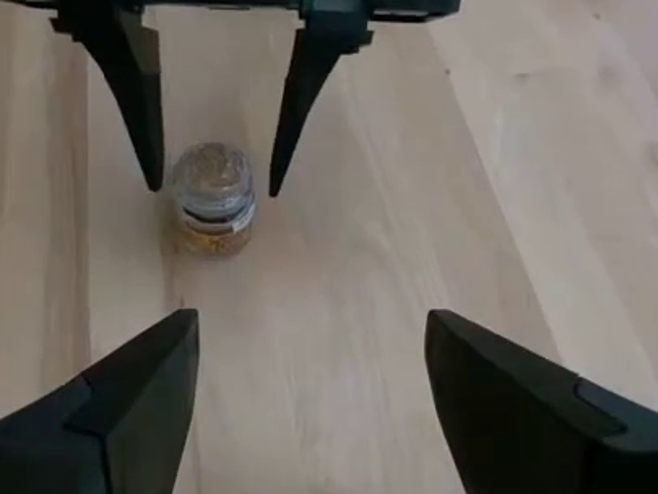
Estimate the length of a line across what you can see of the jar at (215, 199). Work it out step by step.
Physical span ≈ 3.8 cm
Opposite edges: (174, 199), (255, 199)
Span in pixels = 255 - 174 = 81 px
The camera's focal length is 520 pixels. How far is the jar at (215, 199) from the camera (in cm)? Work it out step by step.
Distance from the camera = focal length · physical span / span in pixels = 520 · 3.8 / 81 = 24.4 cm
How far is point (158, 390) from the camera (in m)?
0.076
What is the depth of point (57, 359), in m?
0.251
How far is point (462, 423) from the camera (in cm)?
8.8
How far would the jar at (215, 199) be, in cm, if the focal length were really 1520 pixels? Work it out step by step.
Distance from the camera = focal length · physical span / span in pixels = 1520 · 3.8 / 81 = 71.3 cm
